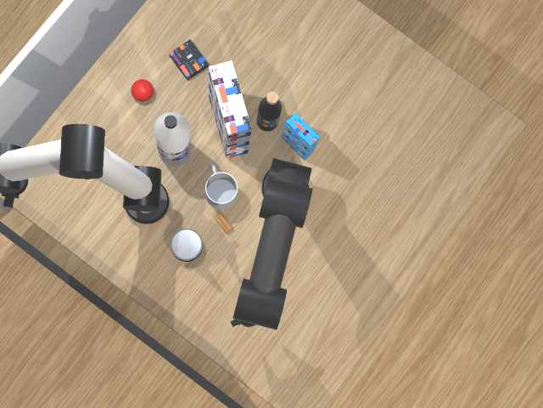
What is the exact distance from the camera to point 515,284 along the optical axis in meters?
3.361

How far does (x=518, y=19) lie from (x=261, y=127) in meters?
1.293

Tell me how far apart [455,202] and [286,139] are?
0.493 metres

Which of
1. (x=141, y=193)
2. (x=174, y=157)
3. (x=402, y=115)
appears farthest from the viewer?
(x=402, y=115)

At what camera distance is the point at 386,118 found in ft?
9.077

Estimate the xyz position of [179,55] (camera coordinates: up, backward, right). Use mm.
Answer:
(405, -2733, -252)

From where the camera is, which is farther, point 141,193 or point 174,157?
point 174,157

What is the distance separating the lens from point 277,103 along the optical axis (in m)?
2.575

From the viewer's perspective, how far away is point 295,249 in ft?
8.814

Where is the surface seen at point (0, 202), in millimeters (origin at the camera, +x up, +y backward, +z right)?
(4, -3143, -852)

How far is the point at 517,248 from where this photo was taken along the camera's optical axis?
338.3 centimetres

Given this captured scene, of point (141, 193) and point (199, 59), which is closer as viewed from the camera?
point (141, 193)

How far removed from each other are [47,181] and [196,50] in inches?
21.17

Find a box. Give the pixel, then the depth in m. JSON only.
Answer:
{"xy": [188, 59], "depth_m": 2.733}

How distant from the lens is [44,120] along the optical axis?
2991 mm

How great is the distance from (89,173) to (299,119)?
68.1 centimetres

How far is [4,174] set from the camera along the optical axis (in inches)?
87.62

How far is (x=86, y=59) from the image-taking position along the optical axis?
2.963m
